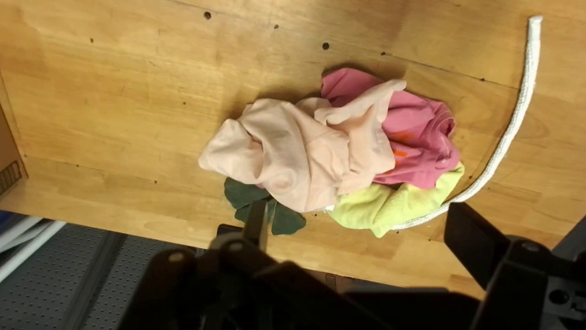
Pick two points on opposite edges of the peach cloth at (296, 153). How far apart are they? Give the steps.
Actual size ≈ 25.5 cm
Opposite edges: (201, 167), (388, 140)
Size in the image = √((388 - 201)² + (167 - 140)²) = 189 px
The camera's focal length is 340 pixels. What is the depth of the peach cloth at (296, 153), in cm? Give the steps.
Depth = focal length · actual size / size in the image = 340 · 25.5 / 189 = 45.9 cm
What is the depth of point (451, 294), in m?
0.10
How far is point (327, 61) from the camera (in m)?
0.46
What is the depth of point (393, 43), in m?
0.44
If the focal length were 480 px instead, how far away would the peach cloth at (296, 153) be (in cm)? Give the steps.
Depth = focal length · actual size / size in the image = 480 · 25.5 / 189 = 64.8 cm
